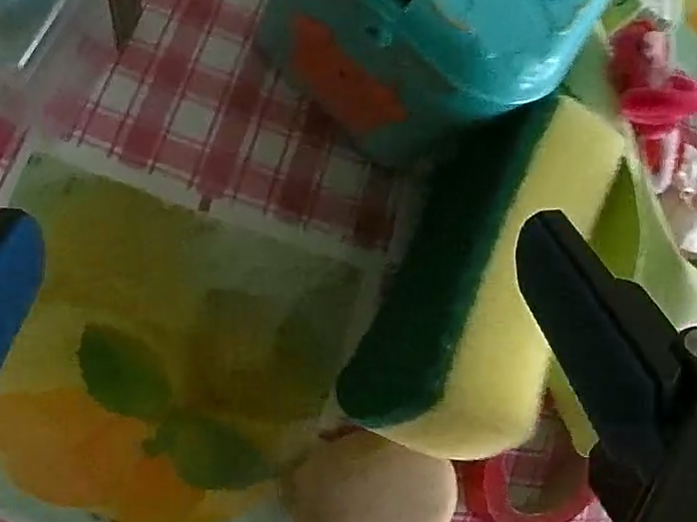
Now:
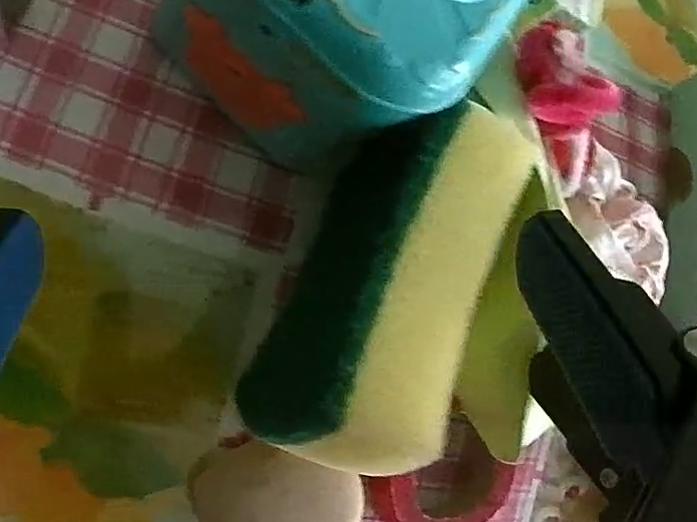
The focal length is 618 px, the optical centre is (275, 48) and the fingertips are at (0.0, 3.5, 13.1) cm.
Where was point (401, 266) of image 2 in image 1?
[496, 255]
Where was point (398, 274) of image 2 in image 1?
[494, 262]
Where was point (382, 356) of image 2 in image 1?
[479, 337]
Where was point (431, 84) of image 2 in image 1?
[524, 76]
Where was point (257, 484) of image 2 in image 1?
[352, 477]
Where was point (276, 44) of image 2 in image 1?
[382, 45]
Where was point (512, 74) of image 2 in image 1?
[604, 74]
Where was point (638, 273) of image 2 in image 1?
out of view
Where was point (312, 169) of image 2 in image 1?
[412, 168]
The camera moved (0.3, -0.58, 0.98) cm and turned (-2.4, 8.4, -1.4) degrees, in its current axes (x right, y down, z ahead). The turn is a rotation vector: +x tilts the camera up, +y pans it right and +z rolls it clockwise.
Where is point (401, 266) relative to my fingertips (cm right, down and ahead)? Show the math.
Same point in image 1: (496, 255)
Lens distortion: too large to triangulate
Depth ≈ 12.7 cm
Right of the camera ≈ 2.7 cm
Down from the camera ≈ 4.8 cm
Offset = (right, down, depth) − fingertips = (2.7, 4.8, 12.7) − (0.0, 3.5, 13.1) = (2.7, 1.3, -0.4) cm
Is that point where the fingertips would close? maybe
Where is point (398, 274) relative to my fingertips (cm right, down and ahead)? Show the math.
Same point in image 1: (494, 262)
Lens distortion: too large to triangulate
Depth ≈ 12.6 cm
Right of the camera ≈ 2.7 cm
Down from the camera ≈ 4.9 cm
Offset = (right, down, depth) − fingertips = (2.7, 4.9, 12.6) − (0.0, 3.5, 13.1) = (2.7, 1.4, -0.5) cm
Is that point where the fingertips would close? maybe
